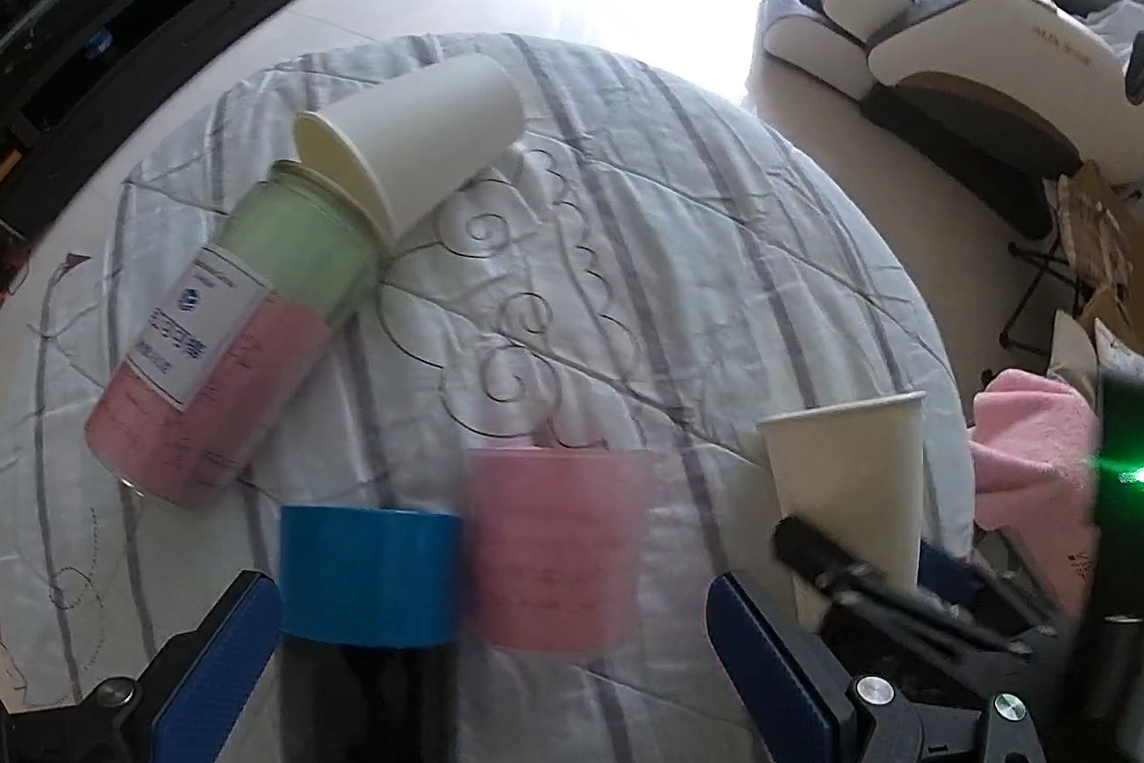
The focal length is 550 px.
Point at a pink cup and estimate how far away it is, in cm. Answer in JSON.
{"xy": [554, 517], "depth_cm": 16.7}
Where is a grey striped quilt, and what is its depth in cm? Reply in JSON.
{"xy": [663, 279], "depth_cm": 24.1}
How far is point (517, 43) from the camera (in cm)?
28.1
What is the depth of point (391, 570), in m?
0.162
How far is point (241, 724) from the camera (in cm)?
20.2
